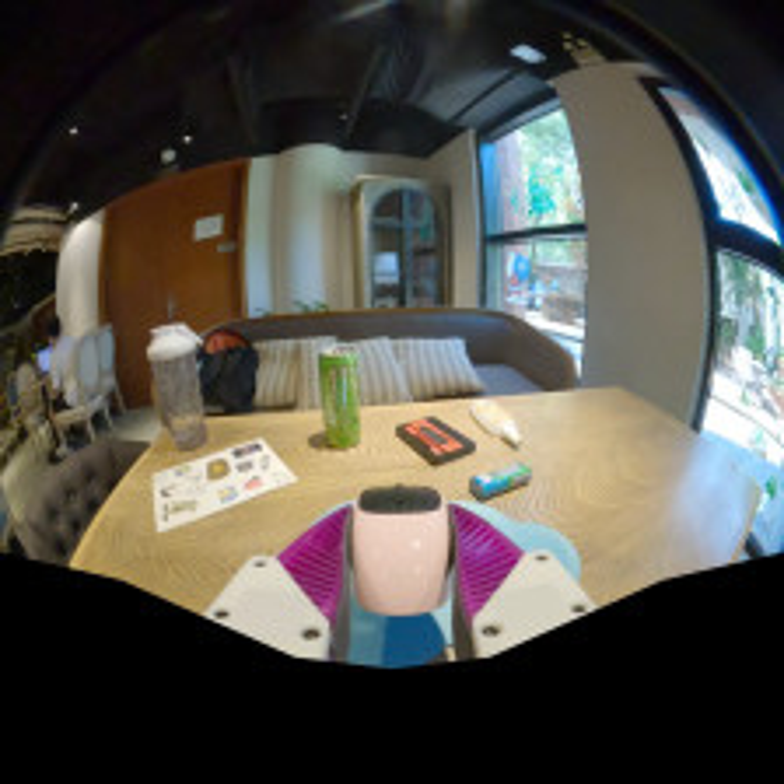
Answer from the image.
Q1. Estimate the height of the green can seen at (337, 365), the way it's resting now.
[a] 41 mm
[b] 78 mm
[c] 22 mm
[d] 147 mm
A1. [d]

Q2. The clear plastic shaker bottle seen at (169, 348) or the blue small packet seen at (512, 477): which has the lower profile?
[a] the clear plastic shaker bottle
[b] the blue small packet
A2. [b]

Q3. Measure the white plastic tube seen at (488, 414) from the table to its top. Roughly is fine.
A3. 20 mm

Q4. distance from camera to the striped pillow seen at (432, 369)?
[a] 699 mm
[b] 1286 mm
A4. [b]

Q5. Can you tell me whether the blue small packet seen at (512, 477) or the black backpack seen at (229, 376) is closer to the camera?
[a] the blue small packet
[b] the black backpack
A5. [a]

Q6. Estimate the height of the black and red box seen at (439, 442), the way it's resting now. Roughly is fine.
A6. 16 mm

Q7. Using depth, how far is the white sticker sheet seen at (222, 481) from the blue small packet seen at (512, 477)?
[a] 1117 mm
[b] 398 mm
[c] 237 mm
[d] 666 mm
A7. [b]

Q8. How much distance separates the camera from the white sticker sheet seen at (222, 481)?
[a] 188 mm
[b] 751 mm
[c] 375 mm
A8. [c]

